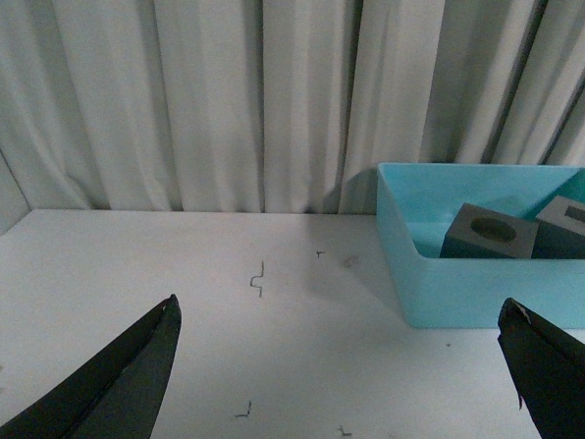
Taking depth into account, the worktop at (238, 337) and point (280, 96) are 31.0 centimetres apart.
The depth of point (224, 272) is 51.9 centimetres.
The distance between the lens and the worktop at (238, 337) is 42.7 centimetres.
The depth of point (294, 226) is 61.5 centimetres.
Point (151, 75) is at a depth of 52.4 centimetres.
